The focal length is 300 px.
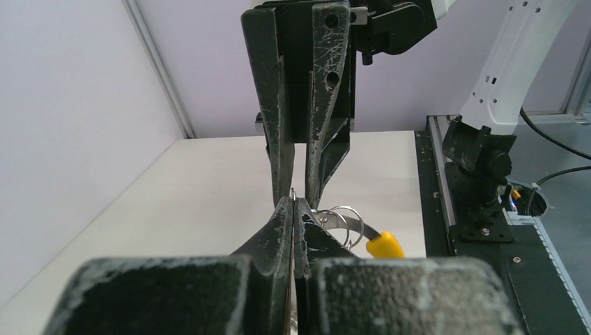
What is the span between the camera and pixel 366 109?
803 mm

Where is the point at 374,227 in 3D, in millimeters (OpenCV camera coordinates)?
(131, 99, 513)

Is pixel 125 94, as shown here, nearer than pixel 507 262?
No

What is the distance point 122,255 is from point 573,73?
39.13 inches

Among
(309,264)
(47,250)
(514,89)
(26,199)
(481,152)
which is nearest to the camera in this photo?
(309,264)

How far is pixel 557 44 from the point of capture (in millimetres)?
609

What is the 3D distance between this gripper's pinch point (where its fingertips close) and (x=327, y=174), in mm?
56

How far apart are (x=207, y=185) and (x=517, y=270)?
1.985 ft

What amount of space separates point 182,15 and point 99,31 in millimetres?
196

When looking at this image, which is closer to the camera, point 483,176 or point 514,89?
point 514,89

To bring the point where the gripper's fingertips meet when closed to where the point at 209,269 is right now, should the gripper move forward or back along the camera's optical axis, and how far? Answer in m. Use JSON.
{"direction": "back", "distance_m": 0.117}

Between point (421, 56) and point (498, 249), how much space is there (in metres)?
0.461

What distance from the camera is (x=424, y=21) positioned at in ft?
0.888

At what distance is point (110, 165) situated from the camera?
28.49 inches

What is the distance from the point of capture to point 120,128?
0.751m

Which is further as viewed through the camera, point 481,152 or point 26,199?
point 26,199

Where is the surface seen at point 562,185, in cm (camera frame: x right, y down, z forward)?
(45.0, 2.6, 50.5)

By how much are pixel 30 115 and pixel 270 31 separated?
62.2 cm

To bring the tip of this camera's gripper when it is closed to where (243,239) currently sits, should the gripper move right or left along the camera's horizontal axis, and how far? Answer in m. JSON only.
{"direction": "left", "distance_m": 0.097}

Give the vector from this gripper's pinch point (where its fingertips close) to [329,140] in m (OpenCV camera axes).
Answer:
(0.023, -0.036, 0.045)

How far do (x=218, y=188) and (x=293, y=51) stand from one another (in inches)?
21.49

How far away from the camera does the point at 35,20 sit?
570mm

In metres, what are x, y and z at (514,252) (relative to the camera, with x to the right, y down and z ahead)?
(0.305, 0.116, 0.419)

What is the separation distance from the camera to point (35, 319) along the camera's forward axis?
49.0 cm

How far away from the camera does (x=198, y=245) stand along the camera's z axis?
1.832ft

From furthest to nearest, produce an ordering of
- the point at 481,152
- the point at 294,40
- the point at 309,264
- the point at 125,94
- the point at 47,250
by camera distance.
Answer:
the point at 125,94, the point at 47,250, the point at 481,152, the point at 294,40, the point at 309,264

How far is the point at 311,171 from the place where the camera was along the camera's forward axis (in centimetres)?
17.4
